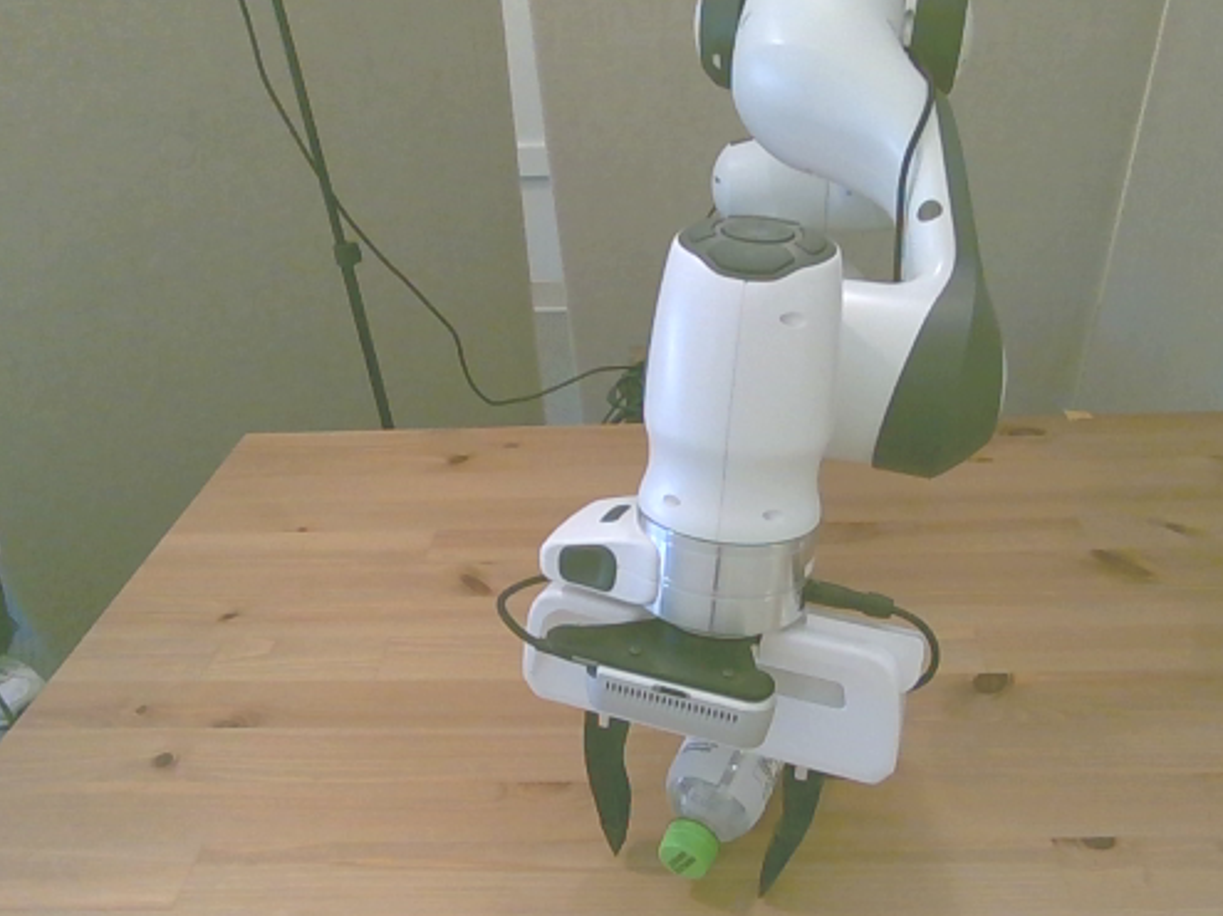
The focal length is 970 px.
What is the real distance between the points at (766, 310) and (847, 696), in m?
0.189
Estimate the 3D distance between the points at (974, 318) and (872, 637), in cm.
16.4
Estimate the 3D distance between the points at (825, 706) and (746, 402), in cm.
16.0
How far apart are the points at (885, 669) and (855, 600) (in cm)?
3.5
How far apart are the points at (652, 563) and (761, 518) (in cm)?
5.6
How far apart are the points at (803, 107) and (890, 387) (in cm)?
21.4
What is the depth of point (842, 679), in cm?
45.9
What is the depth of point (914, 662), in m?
0.460
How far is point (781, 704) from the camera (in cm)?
47.5
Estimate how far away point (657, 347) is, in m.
0.423
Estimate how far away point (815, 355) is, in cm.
40.7
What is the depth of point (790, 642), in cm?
46.2
